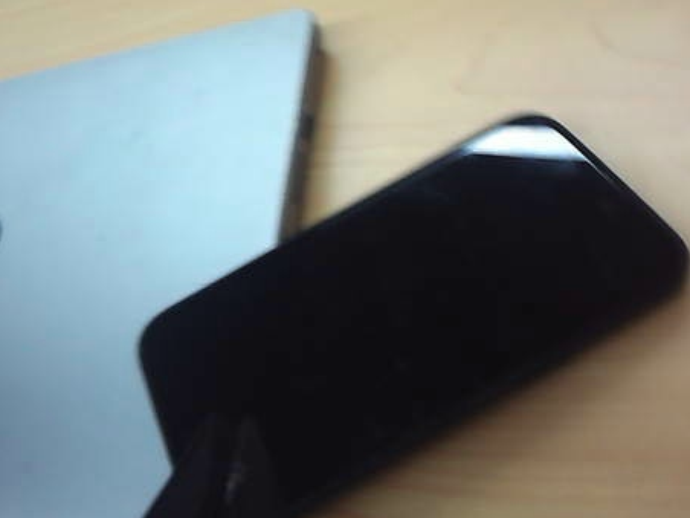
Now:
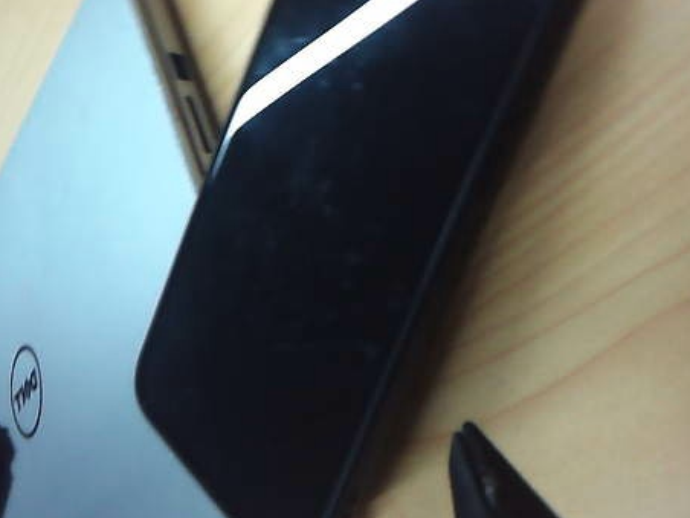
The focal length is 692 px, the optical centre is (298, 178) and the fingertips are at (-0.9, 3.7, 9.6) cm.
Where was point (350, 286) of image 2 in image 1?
[385, 381]
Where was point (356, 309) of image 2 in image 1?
[380, 398]
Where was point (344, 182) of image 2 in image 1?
[416, 306]
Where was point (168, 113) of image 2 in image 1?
[286, 156]
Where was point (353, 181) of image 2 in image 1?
[426, 311]
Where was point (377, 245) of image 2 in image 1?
[422, 367]
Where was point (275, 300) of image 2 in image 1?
[315, 349]
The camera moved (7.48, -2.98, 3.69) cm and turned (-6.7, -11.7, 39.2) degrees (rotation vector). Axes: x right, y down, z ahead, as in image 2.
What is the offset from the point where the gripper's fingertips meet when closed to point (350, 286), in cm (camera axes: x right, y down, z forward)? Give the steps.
In image 1: (385, 381)
Lens distortion: small
With the camera's turn undone = (385, 381) rotated by (6.7, 11.7, -39.2) degrees = (609, 160)
Shift in x = 609 − 350 = 259 px
Pixels from centre = 609 − 298 = 311 px
Depth = (focal length × move right − pixels from centre × move ahead) ÷ shift = (692 × 7.48 − 311 × 3.69) ÷ 259 = (5176.16 − 1147.59) ÷ 259 = 4028.57 ÷ 259 = 15.6 cm
Right of the camera = (x − centre x) × depth ÷ focal length = (350 − 298) × 15.6 ÷ 692 = 1.2 cm
Down from the camera = (y − centre y) × depth ÷ focal length = (286 − 178) × 15.6 ÷ 692 = 2.4 cm
Offset = (right, down, depth) − fingertips = (1.2, 2.4, 15.6) − (-0.9, 3.7, 9.6) = (2.1, -1.3, 6.0) cm
Between the fingers? no
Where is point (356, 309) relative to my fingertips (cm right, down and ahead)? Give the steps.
In image 1: (380, 398)
Lens distortion: small
With the camera's turn undone = (380, 398) rotated by (6.7, 11.7, -39.2) degrees = (616, 177)
Shift in x = 616 − 356 = 260 px
Pixels from centre = 616 − 298 = 318 px
Depth = (focal length × move right − pixels from centre × move ahead) ÷ shift = (692 × 7.48 − 318 × 3.69) ÷ 260 = (5176.16 − 1173.42) ÷ 260 = 4002.74 ÷ 260 = 15.4 cm
Right of the camera = (x − centre x) × depth ÷ focal length = (356 − 298) × 15.4 ÷ 692 = 1.3 cm
Down from the camera = (y − centre y) × depth ÷ focal length = (309 − 178) × 15.4 ÷ 692 = 2.9 cm
Offset = (right, down, depth) − fingertips = (1.3, 2.9, 15.4) − (-0.9, 3.7, 9.6) = (2.2, -0.8, 5.8) cm
Between the fingers? no
